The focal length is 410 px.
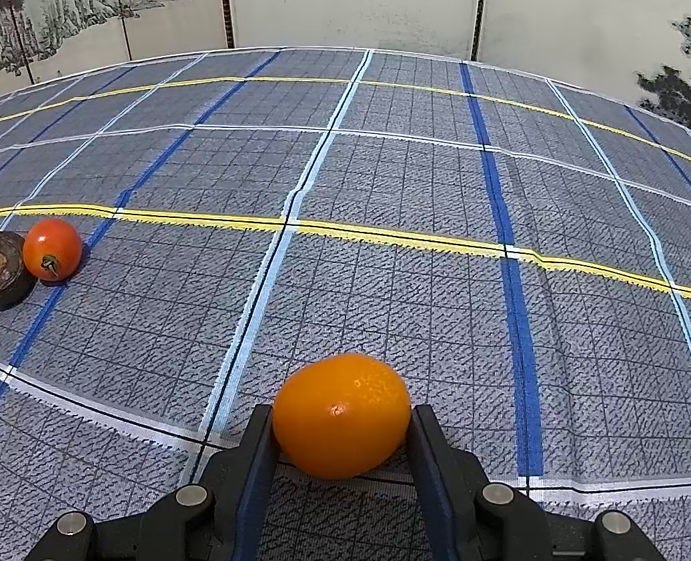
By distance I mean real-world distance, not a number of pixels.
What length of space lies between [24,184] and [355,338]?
294 mm

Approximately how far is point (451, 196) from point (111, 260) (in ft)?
0.585

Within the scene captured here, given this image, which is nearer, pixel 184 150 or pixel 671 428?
pixel 671 428

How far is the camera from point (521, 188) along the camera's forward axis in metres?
0.222

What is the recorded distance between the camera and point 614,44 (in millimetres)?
529

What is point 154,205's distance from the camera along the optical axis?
210 millimetres

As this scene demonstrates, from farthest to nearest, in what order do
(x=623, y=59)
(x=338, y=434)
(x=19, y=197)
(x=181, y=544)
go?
1. (x=623, y=59)
2. (x=19, y=197)
3. (x=338, y=434)
4. (x=181, y=544)

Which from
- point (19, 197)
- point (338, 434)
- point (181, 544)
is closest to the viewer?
point (181, 544)

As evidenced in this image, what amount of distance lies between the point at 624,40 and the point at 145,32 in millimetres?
1114

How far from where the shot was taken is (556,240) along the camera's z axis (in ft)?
0.624

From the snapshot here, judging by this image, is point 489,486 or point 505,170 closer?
point 489,486

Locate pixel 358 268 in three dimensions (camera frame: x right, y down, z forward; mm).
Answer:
(5, -5, 173)

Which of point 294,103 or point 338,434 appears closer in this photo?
point 338,434

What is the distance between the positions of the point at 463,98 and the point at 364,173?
0.539 ft

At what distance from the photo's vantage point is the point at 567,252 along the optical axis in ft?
0.602

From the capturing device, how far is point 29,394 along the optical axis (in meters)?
0.126

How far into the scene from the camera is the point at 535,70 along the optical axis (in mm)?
644

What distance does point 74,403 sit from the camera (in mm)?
126

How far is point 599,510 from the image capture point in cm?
9.8

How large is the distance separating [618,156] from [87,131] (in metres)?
0.457

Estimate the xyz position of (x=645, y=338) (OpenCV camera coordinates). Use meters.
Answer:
(0.135, 0.023, 0.146)

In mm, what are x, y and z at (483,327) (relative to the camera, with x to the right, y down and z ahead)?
(53, 18, 152)

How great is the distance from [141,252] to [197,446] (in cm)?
10.7
